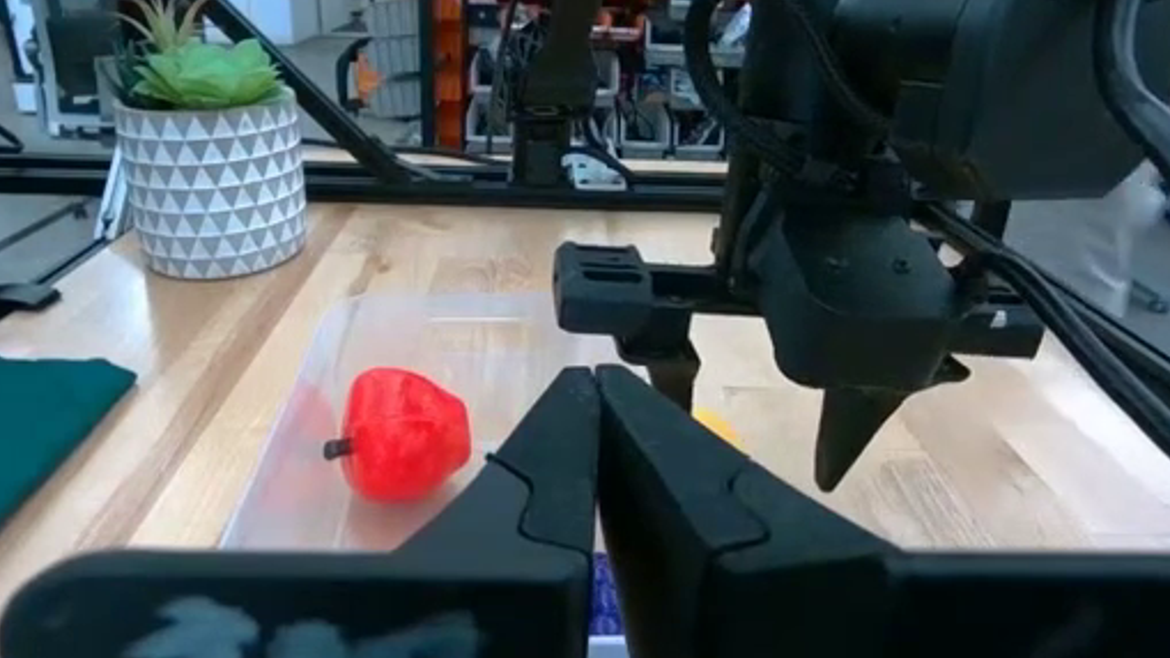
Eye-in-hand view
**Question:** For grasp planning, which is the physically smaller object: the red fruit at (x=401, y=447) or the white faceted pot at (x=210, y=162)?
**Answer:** red fruit

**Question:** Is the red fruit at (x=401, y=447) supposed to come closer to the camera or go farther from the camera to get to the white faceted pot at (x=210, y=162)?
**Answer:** farther

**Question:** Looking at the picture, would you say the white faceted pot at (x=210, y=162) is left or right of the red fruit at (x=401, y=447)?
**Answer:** left

